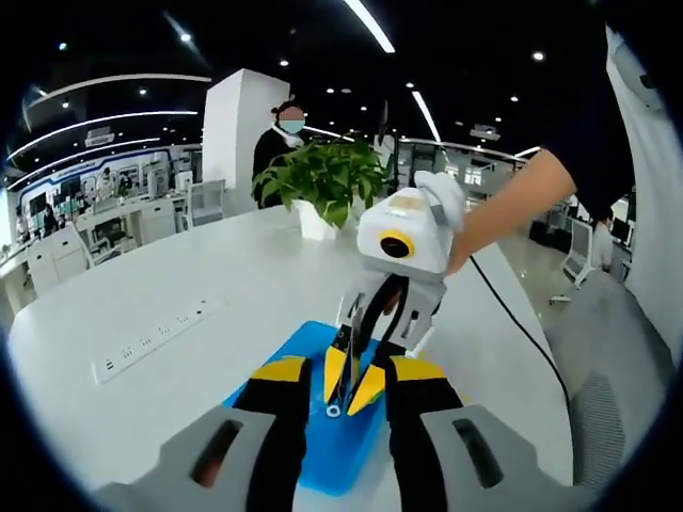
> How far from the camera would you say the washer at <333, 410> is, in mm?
around 183 millimetres
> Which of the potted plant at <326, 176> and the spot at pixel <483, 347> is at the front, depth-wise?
the spot at pixel <483, 347>
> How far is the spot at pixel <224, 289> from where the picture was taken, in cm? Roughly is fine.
around 40 centimetres
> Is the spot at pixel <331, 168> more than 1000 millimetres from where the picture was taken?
no
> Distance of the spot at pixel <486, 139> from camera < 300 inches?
yes
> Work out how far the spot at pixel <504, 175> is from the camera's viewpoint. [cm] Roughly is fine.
around 456 centimetres
